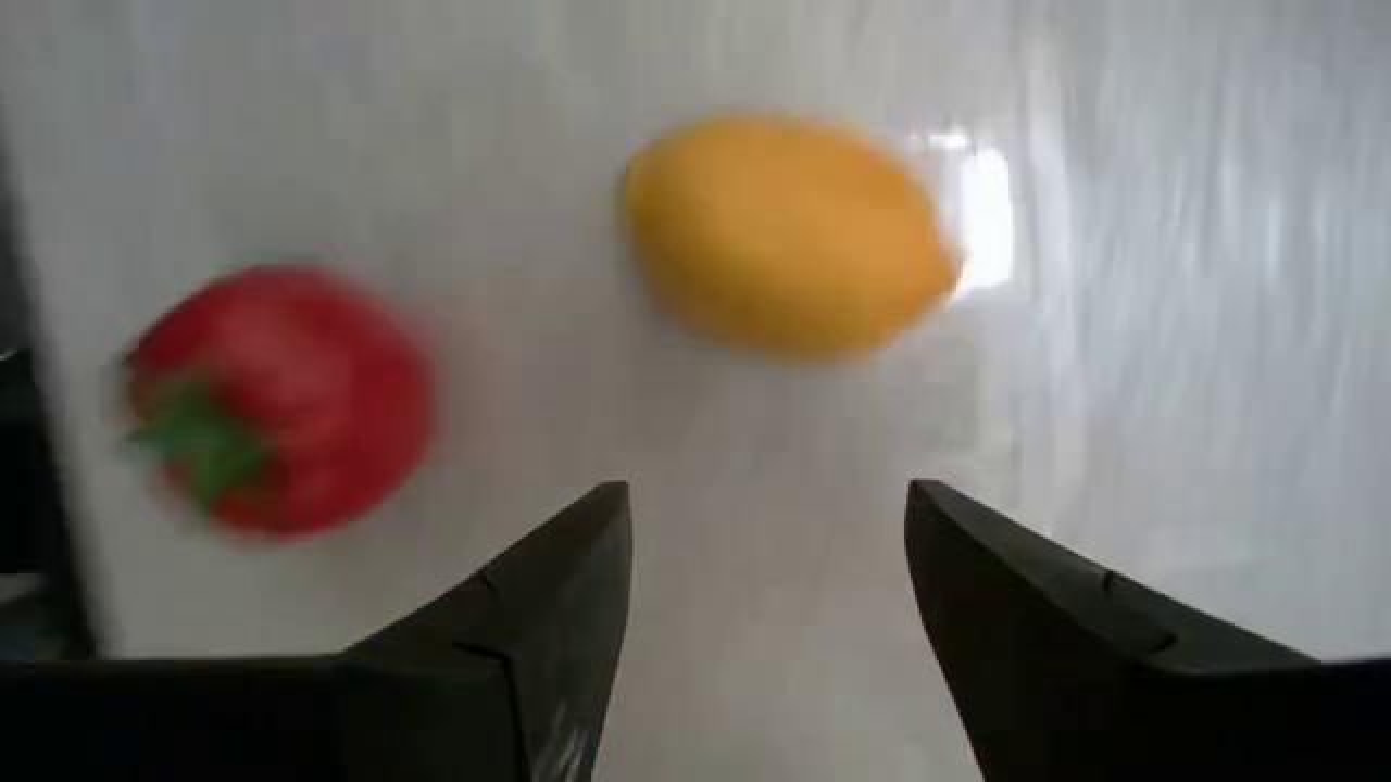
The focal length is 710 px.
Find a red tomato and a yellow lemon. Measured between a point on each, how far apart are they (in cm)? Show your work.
Red tomato: pixel (277, 400), depth: about 15.7 cm
Yellow lemon: pixel (787, 235), depth: about 16.8 cm
Difference in the image plane: about 12.1 cm
Depth difference = 16.8 - 15.7 = 1.1 cm
Distance = sqrt(difference in the image plane^2 + depth difference^2) = sqrt(12.1^2 + 1.1^2) = 12.1 cm
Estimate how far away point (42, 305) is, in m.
0.223
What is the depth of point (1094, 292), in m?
0.184
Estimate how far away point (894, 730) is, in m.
0.210
